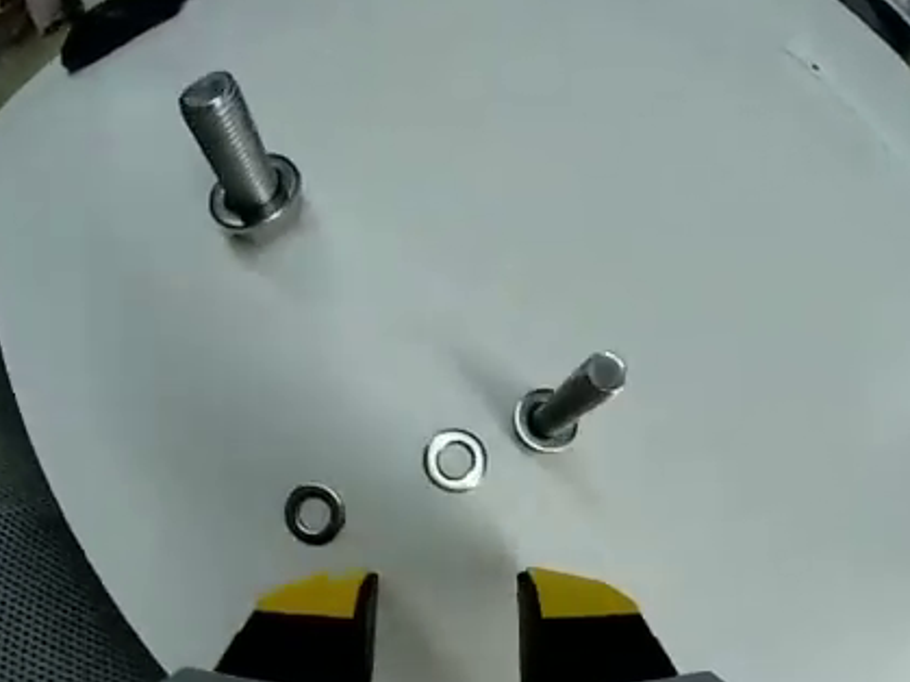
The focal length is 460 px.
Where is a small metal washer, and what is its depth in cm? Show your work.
Position in the image: (463, 439)
Endpoints: (424, 461), (485, 461)
Apparent span = 485 − 424 = 61 px
Real span ≈ 1.9 cm
Distance = focal length × real span ÷ apparent span = 460 × 1.9 ÷ 61 = 14.3 cm
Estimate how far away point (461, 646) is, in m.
0.124
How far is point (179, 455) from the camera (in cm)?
14.1
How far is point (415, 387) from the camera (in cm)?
14.8
